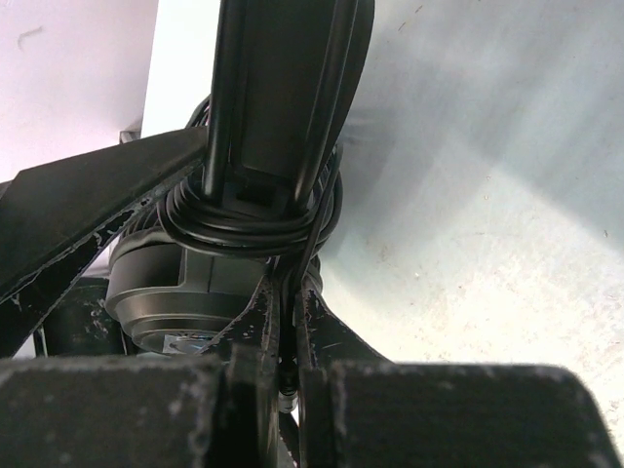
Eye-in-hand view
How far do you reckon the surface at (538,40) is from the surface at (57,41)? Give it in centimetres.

53.1

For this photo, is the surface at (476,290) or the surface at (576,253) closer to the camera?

surface at (576,253)

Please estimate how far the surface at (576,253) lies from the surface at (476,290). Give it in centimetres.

4.4

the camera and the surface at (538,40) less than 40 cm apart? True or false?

True.

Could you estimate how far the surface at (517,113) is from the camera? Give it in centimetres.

16.9

